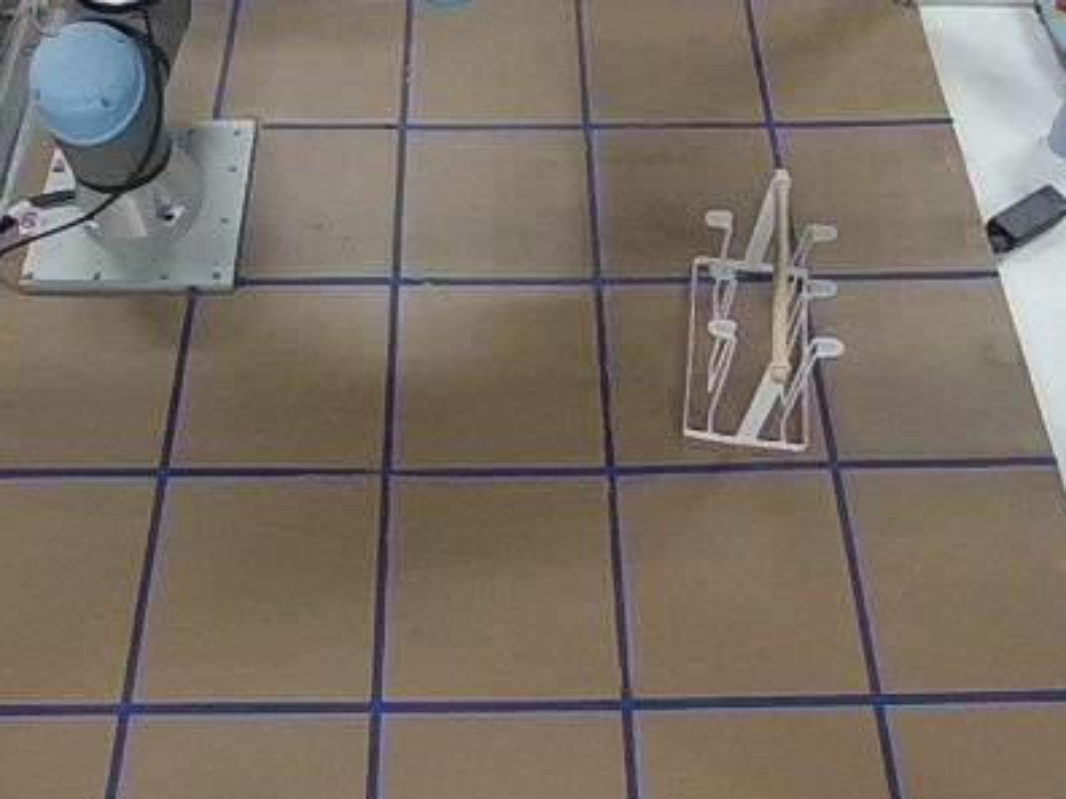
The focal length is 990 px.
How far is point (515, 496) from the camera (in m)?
1.05
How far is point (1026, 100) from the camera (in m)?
1.41
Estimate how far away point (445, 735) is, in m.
0.93
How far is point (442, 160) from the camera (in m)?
1.27
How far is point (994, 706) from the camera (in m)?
0.94
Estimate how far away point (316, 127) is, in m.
1.30
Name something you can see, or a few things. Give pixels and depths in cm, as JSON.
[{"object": "black power adapter", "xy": [1040, 211], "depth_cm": 129.3}, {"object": "white wire cup rack", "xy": [747, 313], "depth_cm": 115.2}]
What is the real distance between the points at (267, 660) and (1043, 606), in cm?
76.5
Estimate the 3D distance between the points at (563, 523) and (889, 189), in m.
0.60
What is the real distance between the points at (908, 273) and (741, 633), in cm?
48.8
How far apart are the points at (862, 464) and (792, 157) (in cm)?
41.6
